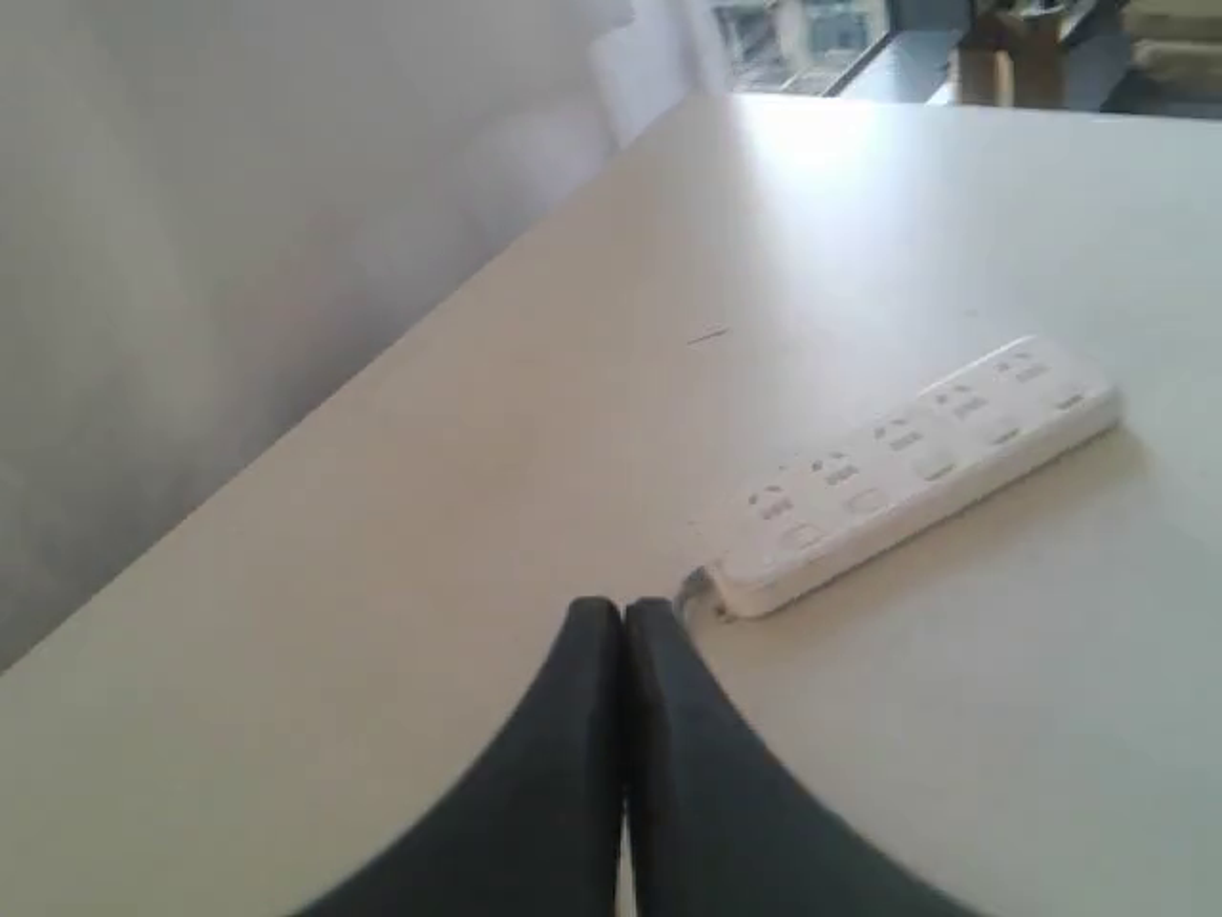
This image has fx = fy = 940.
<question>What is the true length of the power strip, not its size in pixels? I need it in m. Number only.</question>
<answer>0.232</answer>
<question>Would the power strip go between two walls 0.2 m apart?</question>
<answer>Yes.</answer>
